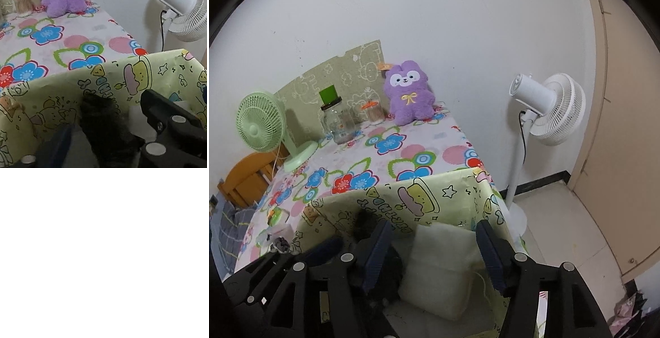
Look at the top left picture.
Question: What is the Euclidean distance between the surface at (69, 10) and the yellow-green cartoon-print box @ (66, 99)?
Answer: roughly 14.8 inches

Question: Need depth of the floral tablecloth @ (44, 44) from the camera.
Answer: I'd say 13.9 inches.

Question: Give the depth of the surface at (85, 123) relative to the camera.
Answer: Maybe 6.0 inches.

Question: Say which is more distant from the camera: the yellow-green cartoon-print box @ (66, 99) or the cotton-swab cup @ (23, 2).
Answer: The cotton-swab cup is further.

